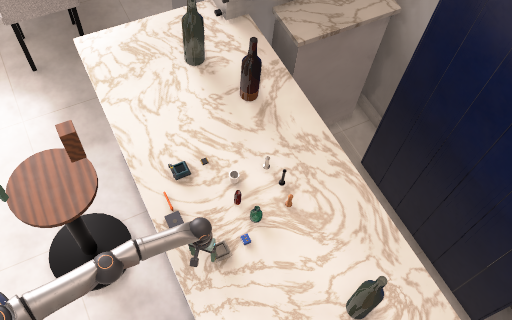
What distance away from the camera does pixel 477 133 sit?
2063 millimetres

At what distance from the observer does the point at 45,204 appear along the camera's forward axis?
1.969 metres

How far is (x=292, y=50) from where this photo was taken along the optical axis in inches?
95.68

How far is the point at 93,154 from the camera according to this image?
2971mm

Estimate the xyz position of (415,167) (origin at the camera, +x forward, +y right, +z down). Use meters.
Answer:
(2.557, 0.831, 0.039)

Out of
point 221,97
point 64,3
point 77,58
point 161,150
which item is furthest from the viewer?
point 77,58

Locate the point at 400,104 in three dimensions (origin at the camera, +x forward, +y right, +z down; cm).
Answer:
(247.5, 72.8, -28.0)

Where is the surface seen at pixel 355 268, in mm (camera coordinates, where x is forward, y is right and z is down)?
(1729, 350, 382)

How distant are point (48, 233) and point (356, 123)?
6.510ft

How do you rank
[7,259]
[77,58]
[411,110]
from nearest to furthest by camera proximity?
[411,110] → [7,259] → [77,58]

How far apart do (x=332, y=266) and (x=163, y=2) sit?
268.9 cm

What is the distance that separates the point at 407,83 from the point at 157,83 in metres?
1.181

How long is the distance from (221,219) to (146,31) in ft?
3.285

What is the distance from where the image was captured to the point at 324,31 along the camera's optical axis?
7.666 feet

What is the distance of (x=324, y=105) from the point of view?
2955 mm

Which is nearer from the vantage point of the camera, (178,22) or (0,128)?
(178,22)

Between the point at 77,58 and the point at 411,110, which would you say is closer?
the point at 411,110

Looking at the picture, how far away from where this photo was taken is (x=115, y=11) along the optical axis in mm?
3611

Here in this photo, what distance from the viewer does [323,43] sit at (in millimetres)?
2430

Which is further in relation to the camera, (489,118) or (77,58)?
(77,58)

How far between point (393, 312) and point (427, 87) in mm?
1077

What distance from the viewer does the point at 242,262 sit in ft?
5.618

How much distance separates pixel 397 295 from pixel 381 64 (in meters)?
1.663
